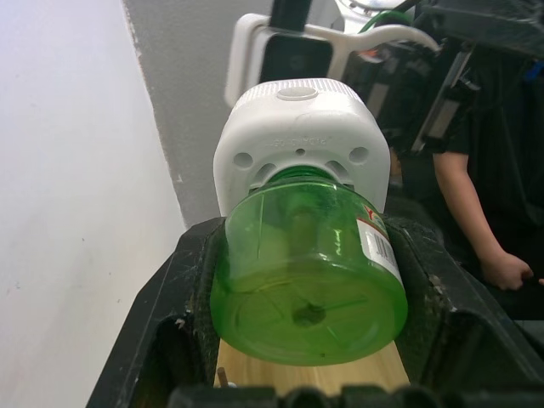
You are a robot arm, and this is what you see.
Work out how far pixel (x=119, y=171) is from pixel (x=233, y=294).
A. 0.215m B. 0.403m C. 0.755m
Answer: B. 0.403m
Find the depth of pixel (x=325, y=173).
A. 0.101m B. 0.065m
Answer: A. 0.101m
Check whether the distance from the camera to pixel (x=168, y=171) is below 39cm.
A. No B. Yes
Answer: A. No
